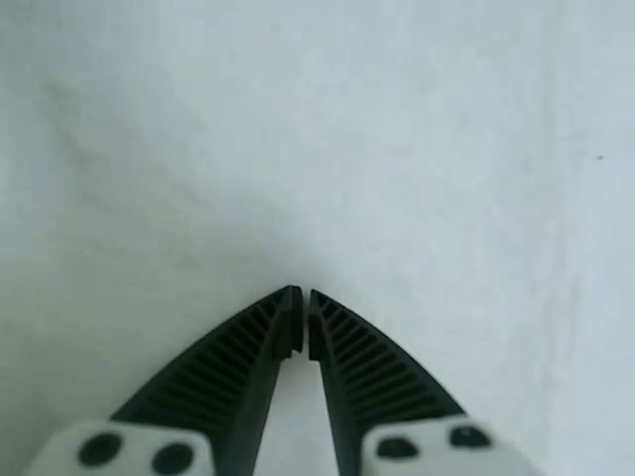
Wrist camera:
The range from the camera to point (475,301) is 12.7 centimetres.
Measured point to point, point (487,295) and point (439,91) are 5.7 centimetres apart.
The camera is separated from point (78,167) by 12.1 centimetres.
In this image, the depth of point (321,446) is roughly 14.4 centimetres.
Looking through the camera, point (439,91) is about 11.8 centimetres away.
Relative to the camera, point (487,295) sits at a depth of 12.6 centimetres.
